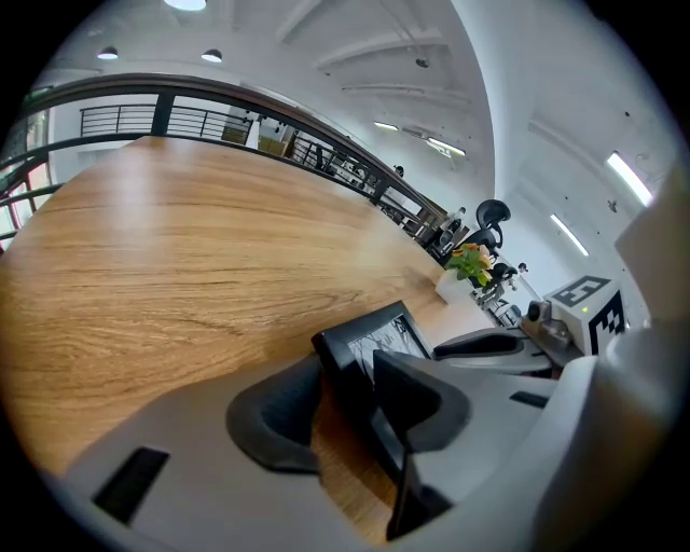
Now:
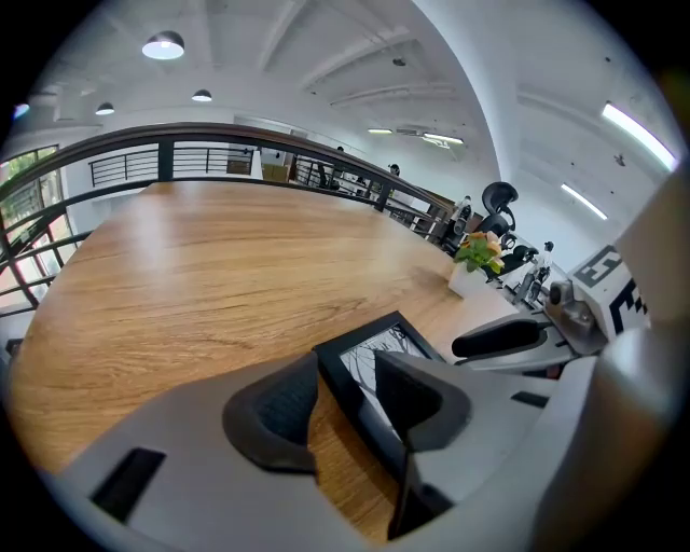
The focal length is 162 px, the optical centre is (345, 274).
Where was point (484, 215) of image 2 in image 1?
[473, 229]
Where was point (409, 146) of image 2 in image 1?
[411, 146]
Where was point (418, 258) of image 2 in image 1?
[409, 258]
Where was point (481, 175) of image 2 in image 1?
[475, 188]
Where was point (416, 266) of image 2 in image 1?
[407, 266]
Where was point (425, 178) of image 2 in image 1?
[420, 181]
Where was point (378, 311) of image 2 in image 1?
[375, 305]
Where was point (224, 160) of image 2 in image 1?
[221, 125]
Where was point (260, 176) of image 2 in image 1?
[256, 147]
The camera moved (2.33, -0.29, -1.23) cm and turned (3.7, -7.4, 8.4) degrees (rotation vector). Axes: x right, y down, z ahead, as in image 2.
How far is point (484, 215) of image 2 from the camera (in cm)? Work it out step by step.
Match in image 1: (473, 229)
Lens distortion: too large to triangulate
Depth by eye ~ 359.5 cm
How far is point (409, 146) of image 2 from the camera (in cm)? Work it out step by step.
Match in image 1: (411, 146)
Lens distortion: too large to triangulate
Depth by eye ~ 420.5 cm
